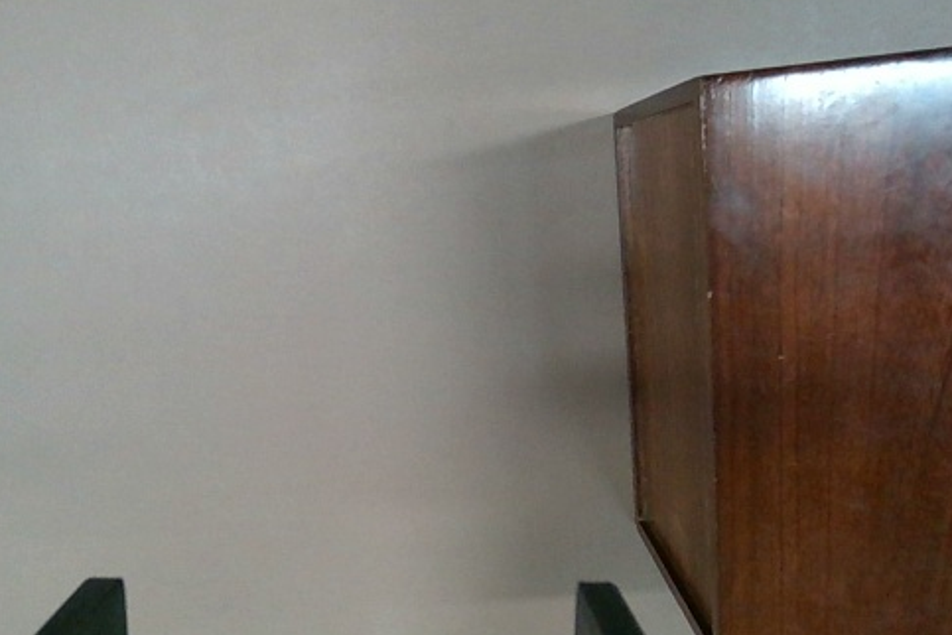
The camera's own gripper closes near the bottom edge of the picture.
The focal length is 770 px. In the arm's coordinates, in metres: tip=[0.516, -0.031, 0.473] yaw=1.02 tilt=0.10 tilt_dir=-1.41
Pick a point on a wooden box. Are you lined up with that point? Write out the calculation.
Wooden box: pixel (848, 367)
Spot straight below the gripper: (428, 321)
Gap right in the picture: about 0.235 m
Gap up in the picture: about 0.001 m
Picture right, in the arm's axes = (cos(yaw), sin(yaw)) = (cos(1.02), sin(1.02)) = (0.523, 0.852)
Picture up, in the arm's axes = (-sin(yaw), cos(yaw)) = (-0.852, 0.523)
Move = gap right * picture right + gap up * picture up = 0.235 * (0.523, 0.852) + 0.001 * (-0.852, 0.523) = (0.122, 0.201) m
Goal = tip + move = (0.516, -0.031) + (0.122, 0.201) = (0.638, 0.170) m
Distance to move = sqrt(0.122^2 + 0.201^2) = 0.235 m
Lined up (within 0.02 m)? 0.235 >= 0.02, so no
